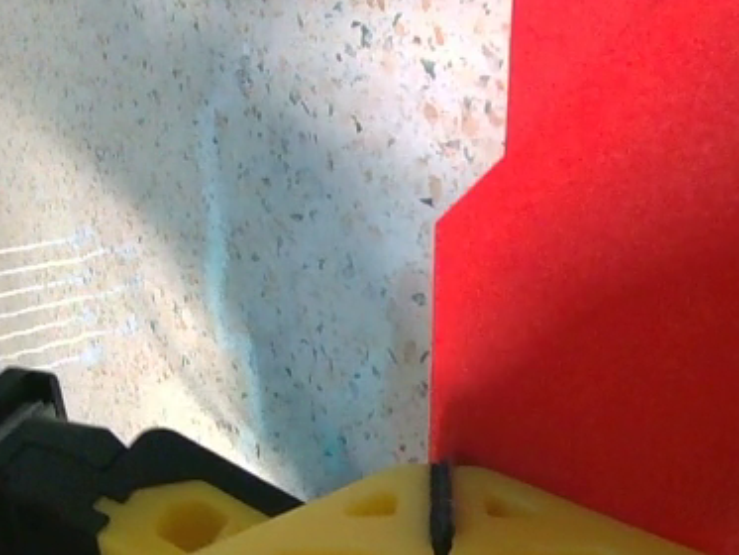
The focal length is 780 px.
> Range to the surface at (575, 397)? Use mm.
82 mm
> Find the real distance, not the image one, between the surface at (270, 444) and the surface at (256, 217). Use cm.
5.8 cm
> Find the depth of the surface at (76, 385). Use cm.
38.2 cm
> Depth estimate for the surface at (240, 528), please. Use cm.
13.8 cm
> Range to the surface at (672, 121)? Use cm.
6.9 cm
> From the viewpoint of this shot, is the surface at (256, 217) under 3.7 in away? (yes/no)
no
